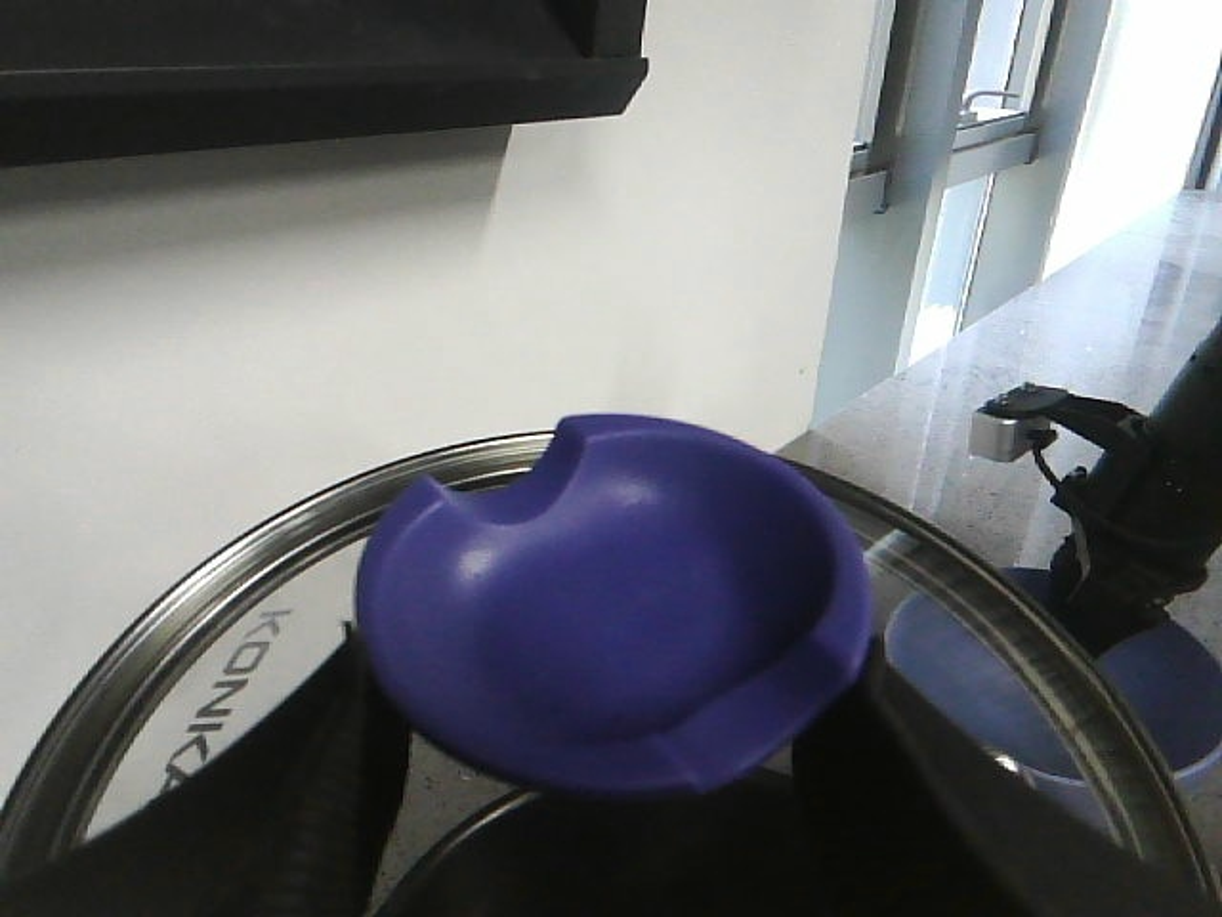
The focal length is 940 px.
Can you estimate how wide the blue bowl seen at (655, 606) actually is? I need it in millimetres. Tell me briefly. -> My estimate is 55 millimeters.
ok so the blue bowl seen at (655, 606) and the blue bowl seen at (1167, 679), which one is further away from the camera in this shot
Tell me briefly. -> The blue bowl seen at (1167, 679) is the more distant one.
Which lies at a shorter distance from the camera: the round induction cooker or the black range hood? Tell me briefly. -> the round induction cooker
